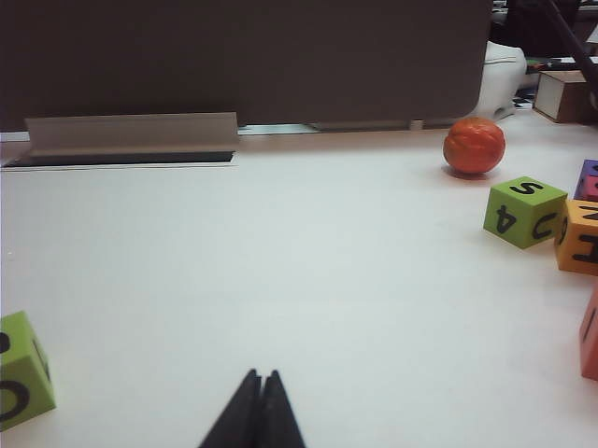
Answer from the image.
**Question:** How far in front of the tool tip does the green block seen at (25, 385) sit along the tool axis, ignoring sideways offset, in cm?
**Answer:** 10.6

**Question:** Looking at the image, is the green block seen at (25, 385) situated on the gripper's left or right?
**Answer:** left

